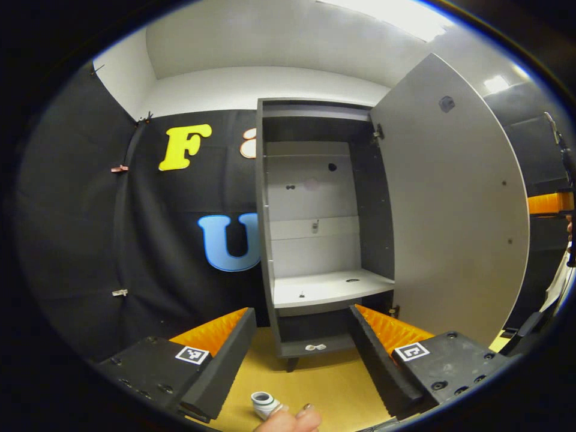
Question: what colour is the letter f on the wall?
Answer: yellow

Question: Give me the range from the camera to pixel (x=161, y=296).
Answer: roughly 75.0cm

Question: am i right that pixel (x=273, y=105) is further from camera than pixel (x=133, y=188)
Answer yes or no.
Answer: no

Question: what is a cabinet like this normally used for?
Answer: storing things

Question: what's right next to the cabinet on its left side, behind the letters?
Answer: a black cloth

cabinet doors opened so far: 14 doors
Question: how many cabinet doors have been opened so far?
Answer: 14 doors

